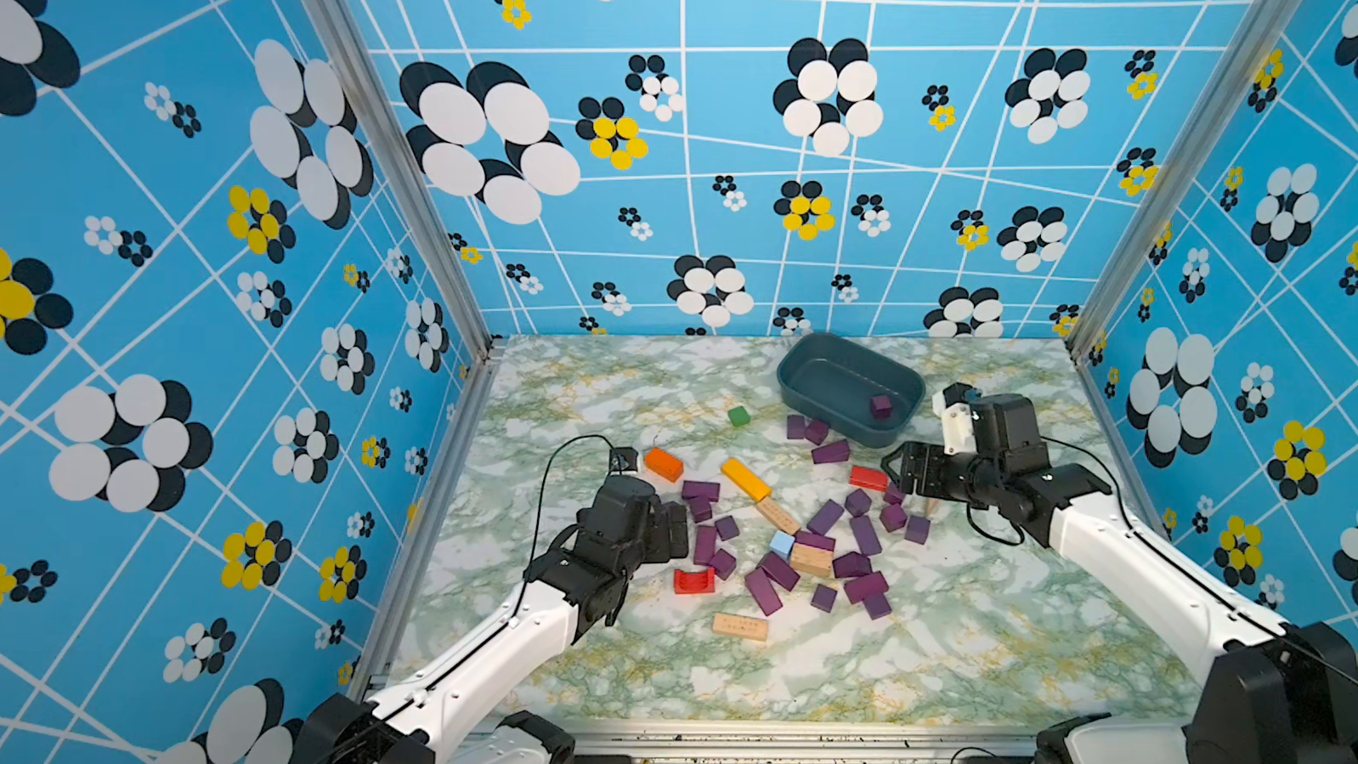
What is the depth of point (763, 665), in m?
0.850
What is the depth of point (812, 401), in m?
1.053
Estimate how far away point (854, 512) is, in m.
0.989
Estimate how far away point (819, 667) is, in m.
0.849
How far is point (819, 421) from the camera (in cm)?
107.3
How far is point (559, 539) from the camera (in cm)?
66.5
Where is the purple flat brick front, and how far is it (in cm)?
(857, 588), 91.7 cm
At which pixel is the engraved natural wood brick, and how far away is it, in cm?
(774, 514), 97.6 cm
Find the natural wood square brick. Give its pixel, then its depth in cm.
(805, 559), 91.8 cm
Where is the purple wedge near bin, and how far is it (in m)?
(838, 450), 1.071 m
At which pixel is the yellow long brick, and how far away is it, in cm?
(745, 479), 103.0 cm
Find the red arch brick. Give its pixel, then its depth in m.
(684, 583), 0.898 m
